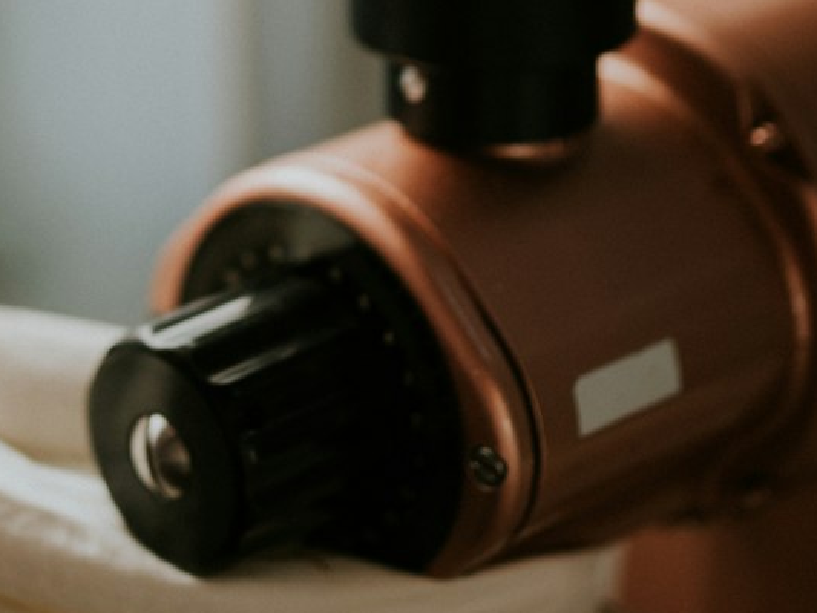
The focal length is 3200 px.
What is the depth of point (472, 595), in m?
0.70
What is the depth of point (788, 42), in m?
0.73
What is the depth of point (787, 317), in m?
0.72
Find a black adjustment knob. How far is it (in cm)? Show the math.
Pixel: (273, 423)
Endpoints: (95, 432), (452, 409)
Apparent span = √((452 - 95)² + (432 - 409)²) = 358 px
True span ≈ 7.6 cm
Distance = focal length · true span / apparent span = 3200 · 7.6 / 358 = 67.9 cm
